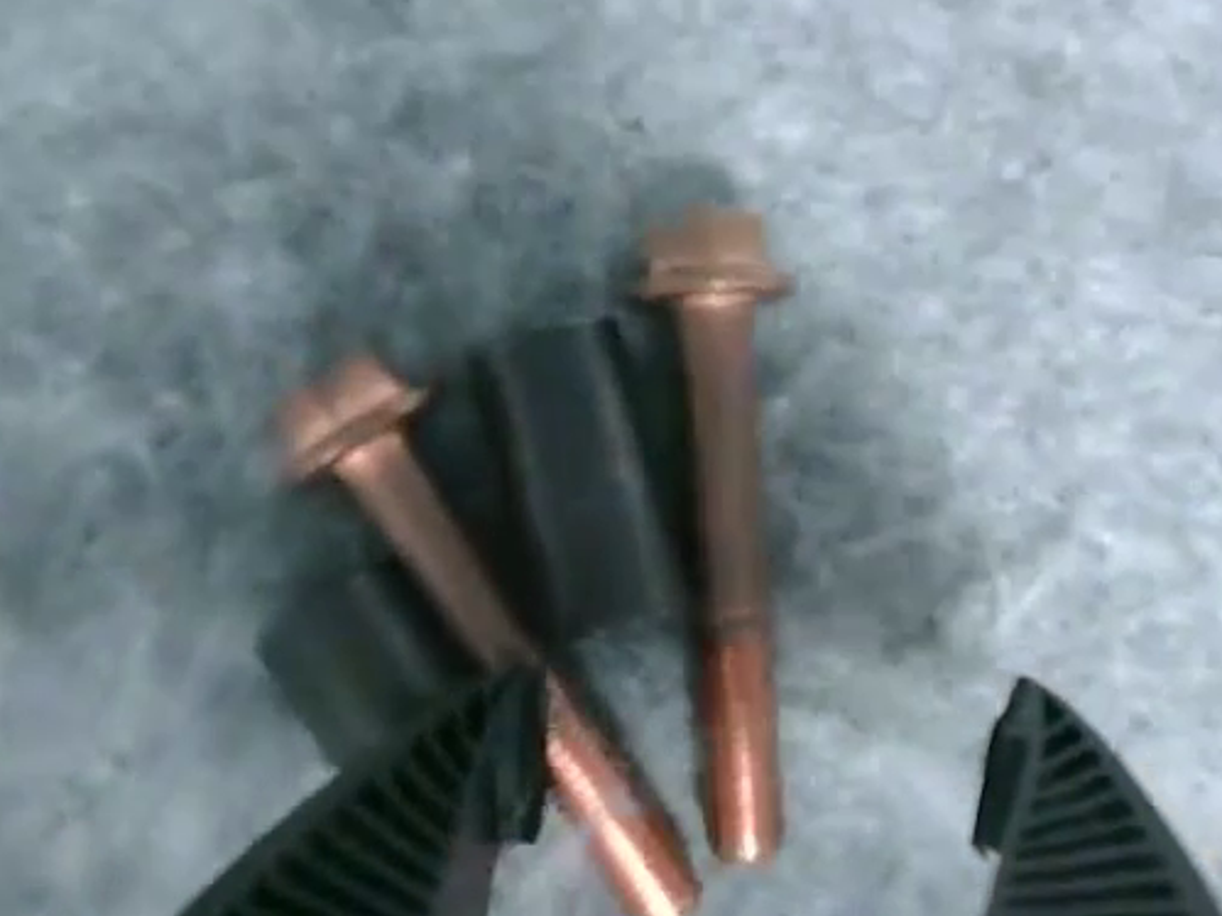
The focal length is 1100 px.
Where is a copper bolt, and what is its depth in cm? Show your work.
Position in the image: (711, 265)
Endpoints: (709, 826), (714, 209)
Size in pixels = sqrt((714 - 709)^2 + (826 - 209)^2) = 617 px
True size: about 7.1 cm
Distance from the camera = focal length * true size / size in pixels = 1100 * 7.1 / 617 = 12.7 cm
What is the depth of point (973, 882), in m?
0.133
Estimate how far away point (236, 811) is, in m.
0.128
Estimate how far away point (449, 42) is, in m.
0.135
